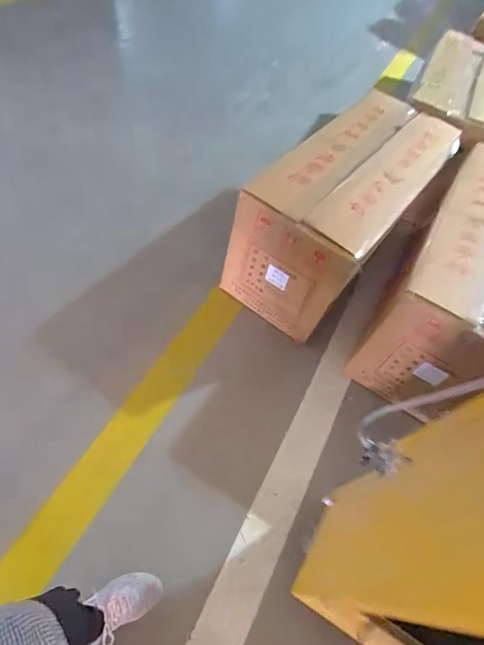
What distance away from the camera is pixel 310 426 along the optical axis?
4.409 ft

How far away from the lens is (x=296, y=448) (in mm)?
1298

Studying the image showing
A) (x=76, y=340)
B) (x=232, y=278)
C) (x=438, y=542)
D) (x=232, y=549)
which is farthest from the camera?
(x=232, y=278)

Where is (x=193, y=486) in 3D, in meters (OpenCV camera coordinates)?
(-0.161, 0.544, 1.283)

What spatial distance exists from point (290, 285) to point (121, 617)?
1060 millimetres

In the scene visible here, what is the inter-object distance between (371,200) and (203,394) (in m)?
0.90

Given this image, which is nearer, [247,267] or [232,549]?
[232,549]

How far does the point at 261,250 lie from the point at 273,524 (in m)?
0.88

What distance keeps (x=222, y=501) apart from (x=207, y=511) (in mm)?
56

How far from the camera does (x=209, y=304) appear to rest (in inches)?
59.87

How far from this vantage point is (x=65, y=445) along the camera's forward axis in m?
1.26

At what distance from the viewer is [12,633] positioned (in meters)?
0.52

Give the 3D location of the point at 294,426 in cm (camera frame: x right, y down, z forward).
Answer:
(18.3, 36.0, 134.6)

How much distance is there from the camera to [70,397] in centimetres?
125.2

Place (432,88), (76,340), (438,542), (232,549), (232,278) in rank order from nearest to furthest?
(438,542), (232,549), (76,340), (232,278), (432,88)

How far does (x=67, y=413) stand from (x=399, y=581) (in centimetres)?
103.7

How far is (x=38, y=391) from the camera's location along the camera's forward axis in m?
1.24

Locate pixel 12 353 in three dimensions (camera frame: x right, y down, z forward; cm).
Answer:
(-72.8, 9.9, 123.0)

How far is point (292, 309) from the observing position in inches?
57.03

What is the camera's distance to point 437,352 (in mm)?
1182

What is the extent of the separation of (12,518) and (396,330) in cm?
132.5

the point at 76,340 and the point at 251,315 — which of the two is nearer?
the point at 76,340
